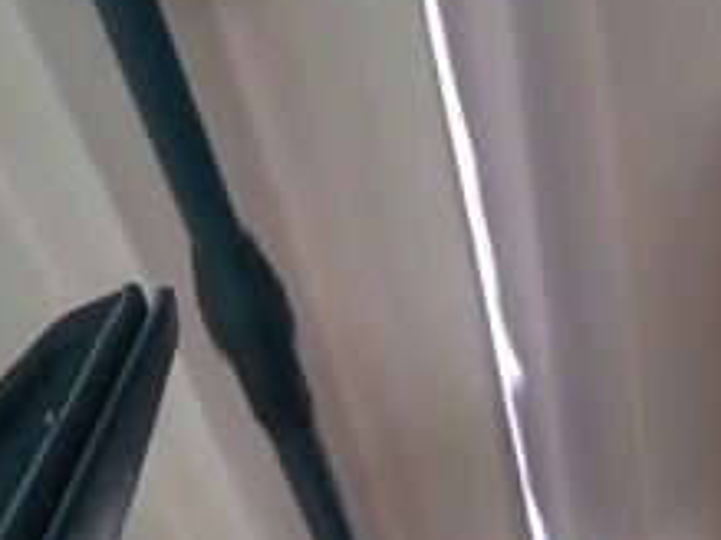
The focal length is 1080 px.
real distance the surface at (709, 97) to the surface at (479, 488):
35.9cm.
depth of the surface at (11, 321):
67.8cm.
distance camera to the surface at (709, 97):
66.1cm.
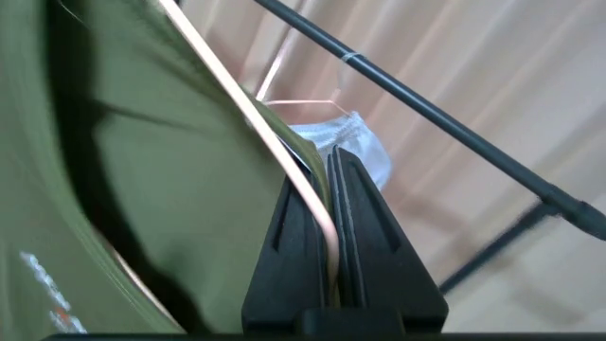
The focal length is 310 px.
real distance the surface at (258, 52) to the surface at (589, 311):
91.4cm.
depth of the surface at (589, 311):
65.1cm.
distance camera to the surface at (258, 52):
69.7cm.
